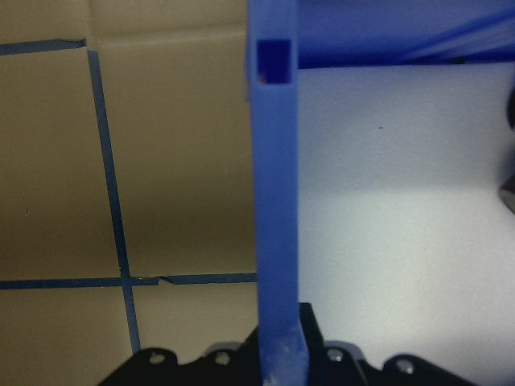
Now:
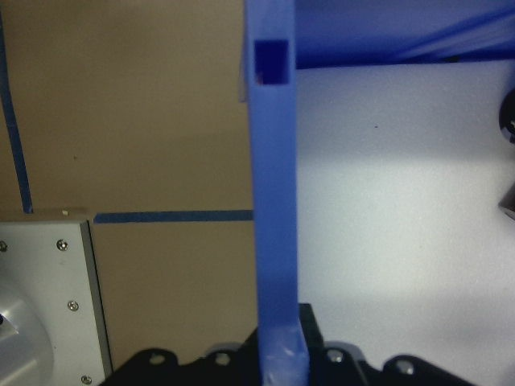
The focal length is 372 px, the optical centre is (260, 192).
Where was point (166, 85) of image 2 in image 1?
out of view
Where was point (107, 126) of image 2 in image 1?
out of view
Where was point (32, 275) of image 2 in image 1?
out of view
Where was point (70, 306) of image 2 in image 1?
out of view
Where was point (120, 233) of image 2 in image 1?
out of view
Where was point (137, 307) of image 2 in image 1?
out of view
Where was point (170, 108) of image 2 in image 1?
out of view
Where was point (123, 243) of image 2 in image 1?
out of view
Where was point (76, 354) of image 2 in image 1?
out of view
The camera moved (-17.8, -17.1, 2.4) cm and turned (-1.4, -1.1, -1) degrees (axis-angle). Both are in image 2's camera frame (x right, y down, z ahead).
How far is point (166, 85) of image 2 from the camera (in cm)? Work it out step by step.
Match in image 1: out of view, so can't triangulate
Estimated depth ≈ 31.3 cm
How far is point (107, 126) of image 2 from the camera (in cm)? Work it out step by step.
Match in image 1: out of view, so can't triangulate
Estimated depth ≈ 32.5 cm
